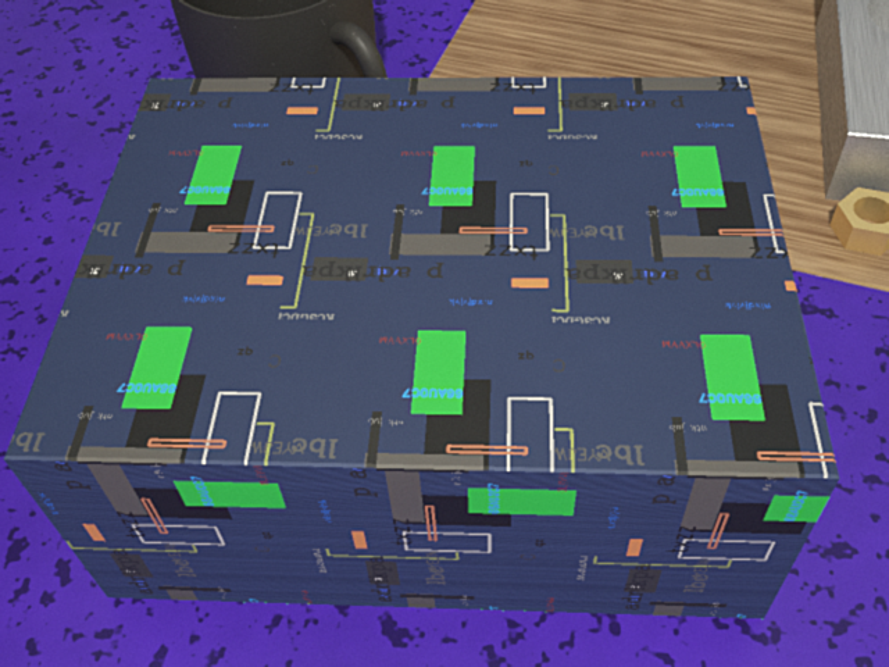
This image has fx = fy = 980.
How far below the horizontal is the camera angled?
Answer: 51°
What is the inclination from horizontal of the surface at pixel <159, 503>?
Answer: 90°
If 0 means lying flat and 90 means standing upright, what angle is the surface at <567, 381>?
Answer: 0°
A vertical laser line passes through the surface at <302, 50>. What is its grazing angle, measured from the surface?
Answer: 1°
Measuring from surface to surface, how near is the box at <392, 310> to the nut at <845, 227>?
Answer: 0.058 metres
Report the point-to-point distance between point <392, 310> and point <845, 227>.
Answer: 0.232 metres
